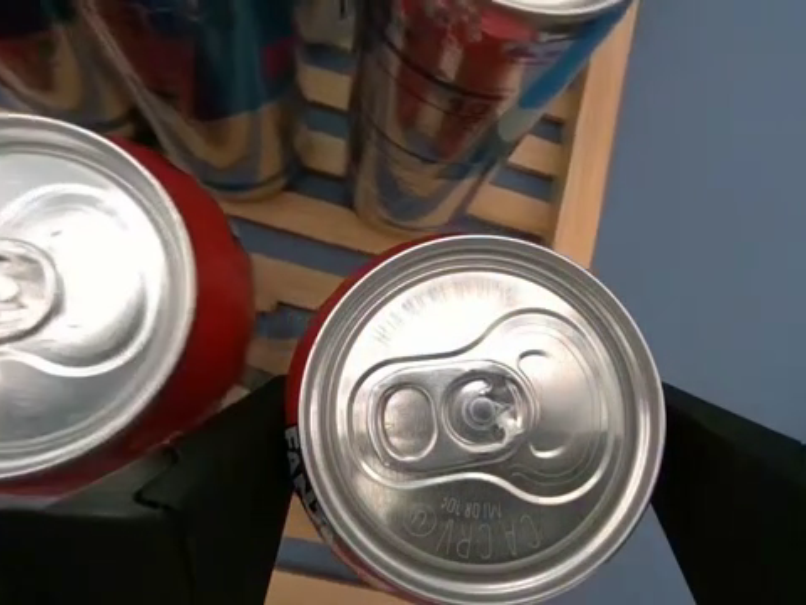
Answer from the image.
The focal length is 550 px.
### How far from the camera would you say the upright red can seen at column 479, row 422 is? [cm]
around 8.4 cm

